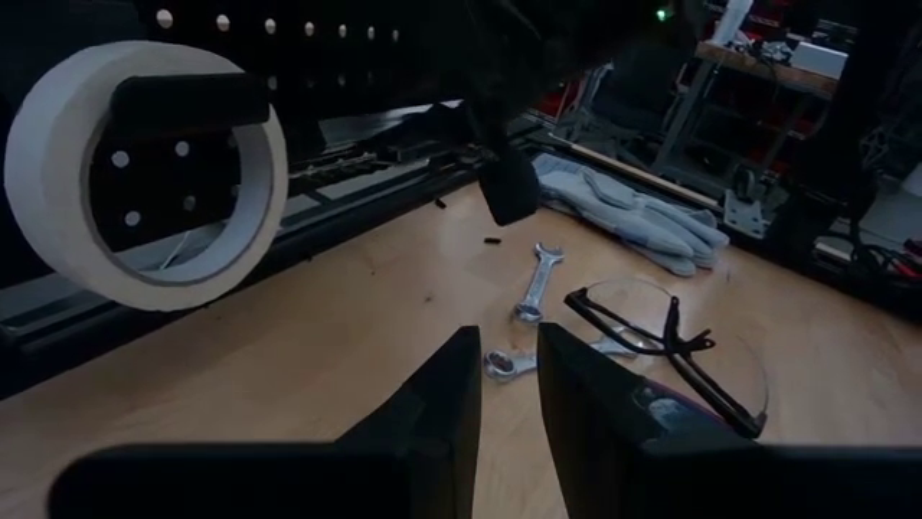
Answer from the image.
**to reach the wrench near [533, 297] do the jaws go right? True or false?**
true

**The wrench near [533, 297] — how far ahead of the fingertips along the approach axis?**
0.246 metres

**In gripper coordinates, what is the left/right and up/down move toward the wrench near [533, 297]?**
right 0.044 metres / down 0.098 metres

